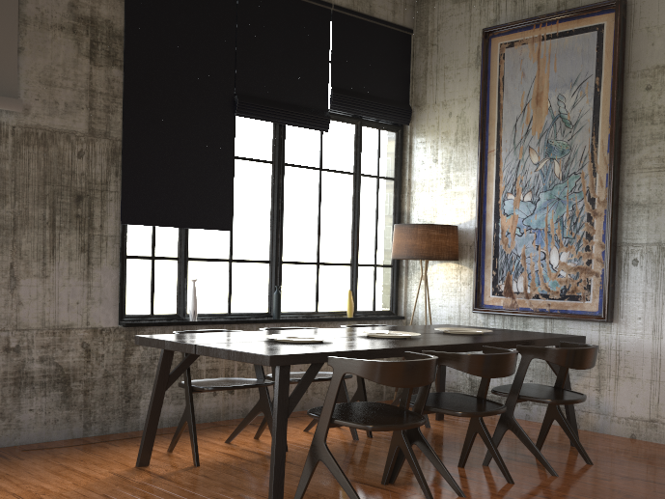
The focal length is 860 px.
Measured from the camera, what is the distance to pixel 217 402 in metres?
8.40

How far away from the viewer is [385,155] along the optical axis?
33.4 ft

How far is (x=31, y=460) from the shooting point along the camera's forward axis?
6492mm

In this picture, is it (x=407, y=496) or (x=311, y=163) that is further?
(x=311, y=163)

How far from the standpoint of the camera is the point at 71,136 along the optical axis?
290 inches

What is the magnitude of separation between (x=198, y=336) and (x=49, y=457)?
5.09 ft

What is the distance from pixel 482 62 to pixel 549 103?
3.25ft

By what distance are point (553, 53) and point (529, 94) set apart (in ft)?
1.52

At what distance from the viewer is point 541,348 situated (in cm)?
658

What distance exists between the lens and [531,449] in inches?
259

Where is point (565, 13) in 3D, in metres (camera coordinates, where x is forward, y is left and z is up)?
(8.73, -2.33, 2.36)

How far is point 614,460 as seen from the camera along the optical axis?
7.10 meters

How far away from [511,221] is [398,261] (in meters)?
1.64

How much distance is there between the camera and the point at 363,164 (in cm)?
993

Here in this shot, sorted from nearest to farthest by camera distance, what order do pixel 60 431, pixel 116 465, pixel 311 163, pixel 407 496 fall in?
1. pixel 407 496
2. pixel 116 465
3. pixel 60 431
4. pixel 311 163

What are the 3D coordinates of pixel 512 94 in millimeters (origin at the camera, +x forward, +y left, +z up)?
(9229, -1922, 1648)

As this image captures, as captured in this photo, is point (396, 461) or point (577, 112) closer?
point (396, 461)

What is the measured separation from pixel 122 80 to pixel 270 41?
1.82m

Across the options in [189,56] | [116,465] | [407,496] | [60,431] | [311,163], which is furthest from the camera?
[311,163]

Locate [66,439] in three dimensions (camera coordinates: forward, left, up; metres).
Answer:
(7.31, 2.30, -1.64)

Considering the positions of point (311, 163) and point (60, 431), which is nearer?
point (60, 431)

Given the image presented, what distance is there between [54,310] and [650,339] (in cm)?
543

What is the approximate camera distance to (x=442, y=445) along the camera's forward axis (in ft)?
24.7
